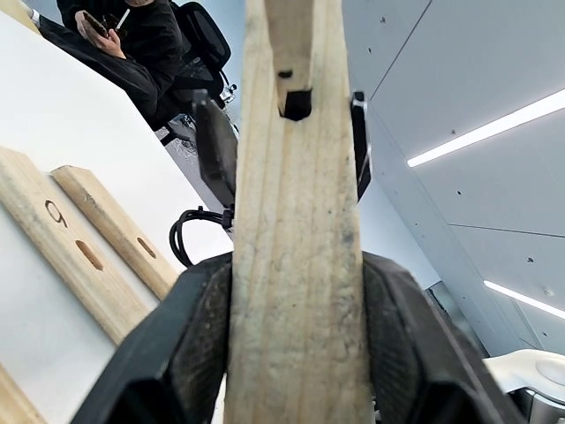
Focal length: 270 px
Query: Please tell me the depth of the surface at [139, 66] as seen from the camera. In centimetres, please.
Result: Roughly 97.0 centimetres from the viewpoint.
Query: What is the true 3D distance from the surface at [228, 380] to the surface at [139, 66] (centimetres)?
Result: The distance is about 122.3 centimetres.
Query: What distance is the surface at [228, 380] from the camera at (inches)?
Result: Its depth is about 2.9 inches.
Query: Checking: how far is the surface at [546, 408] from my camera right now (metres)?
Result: About 0.204 metres from the camera.
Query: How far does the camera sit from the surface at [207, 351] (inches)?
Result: I'd say 2.6 inches.
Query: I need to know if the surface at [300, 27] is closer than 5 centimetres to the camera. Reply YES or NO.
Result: NO.
